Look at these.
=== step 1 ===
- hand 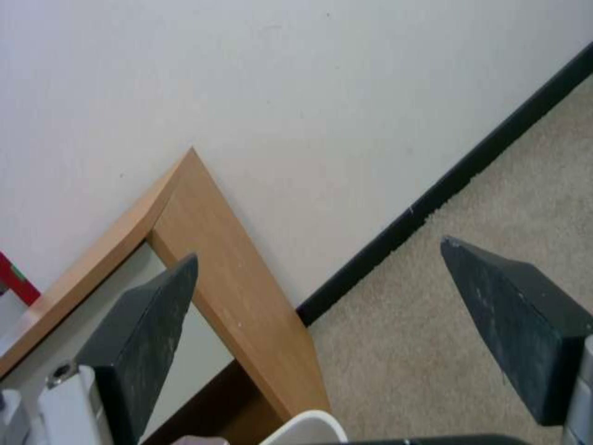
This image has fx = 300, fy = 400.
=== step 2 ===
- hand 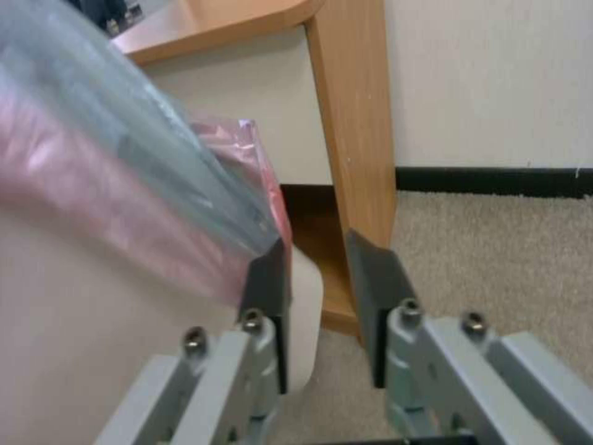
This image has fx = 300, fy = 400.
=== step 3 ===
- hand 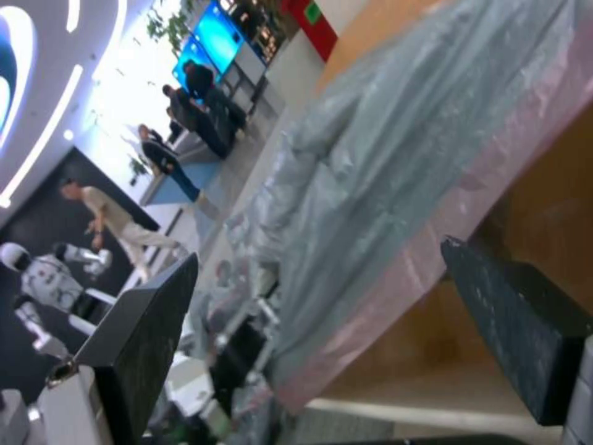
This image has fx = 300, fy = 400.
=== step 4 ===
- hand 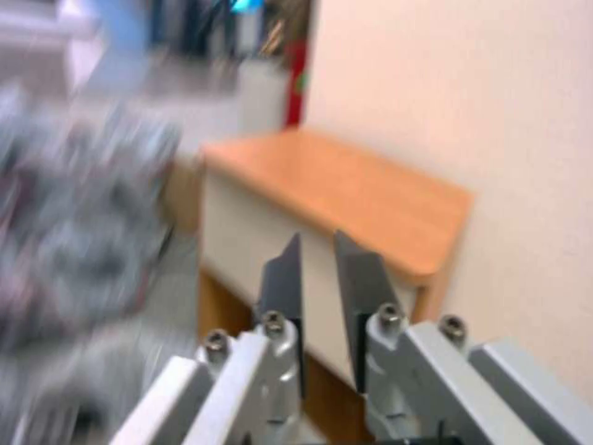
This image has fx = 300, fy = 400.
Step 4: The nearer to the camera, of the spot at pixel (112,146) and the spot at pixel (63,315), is the spot at pixel (63,315).
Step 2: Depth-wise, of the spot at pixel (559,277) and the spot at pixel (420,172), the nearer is the spot at pixel (559,277).
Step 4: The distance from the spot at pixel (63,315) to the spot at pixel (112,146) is 21.8 cm.
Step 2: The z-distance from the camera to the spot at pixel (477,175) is 70.2 cm.
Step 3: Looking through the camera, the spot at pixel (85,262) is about 231.1 cm away.
